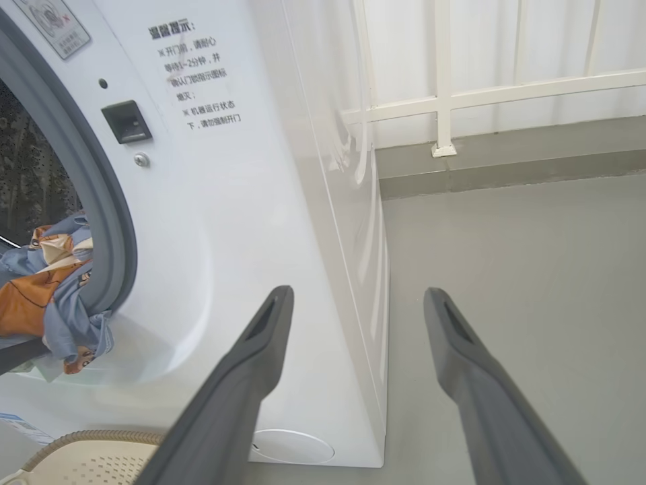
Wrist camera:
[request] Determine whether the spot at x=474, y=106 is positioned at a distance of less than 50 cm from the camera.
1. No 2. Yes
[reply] 1.
